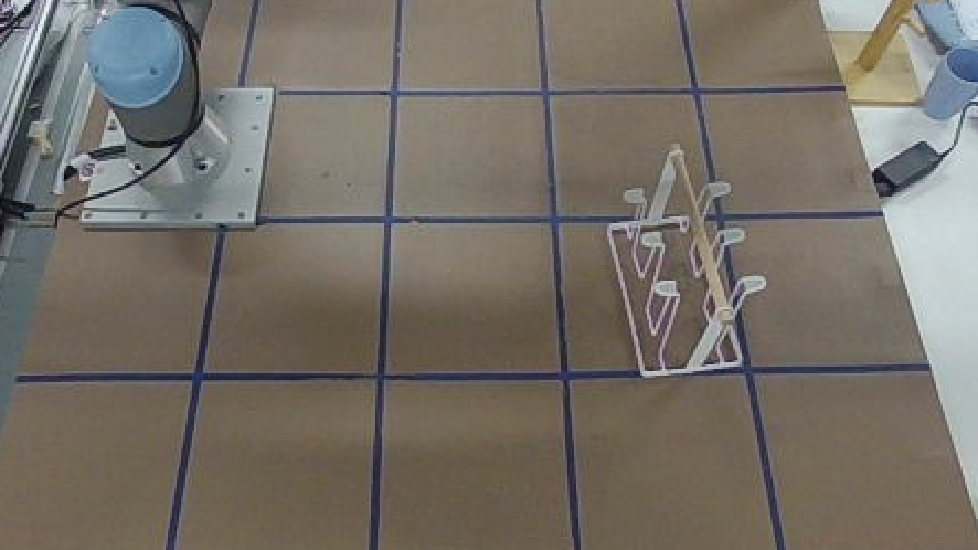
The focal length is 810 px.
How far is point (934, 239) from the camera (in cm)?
124.2
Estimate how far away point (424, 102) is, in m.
1.286
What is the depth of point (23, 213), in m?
2.130
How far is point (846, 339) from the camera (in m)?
1.082
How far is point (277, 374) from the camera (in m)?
1.063
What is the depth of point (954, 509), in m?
0.975
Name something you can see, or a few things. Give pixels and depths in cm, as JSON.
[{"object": "white wire rack", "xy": [683, 297], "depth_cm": 111.8}, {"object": "blue mug on desk", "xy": [961, 76], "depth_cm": 129.5}, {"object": "wooden mug tree stand", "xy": [870, 67], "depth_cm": 139.7}]
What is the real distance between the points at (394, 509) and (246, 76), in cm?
73.5
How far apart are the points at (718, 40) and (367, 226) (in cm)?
66.4
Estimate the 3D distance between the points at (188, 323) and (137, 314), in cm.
7.3
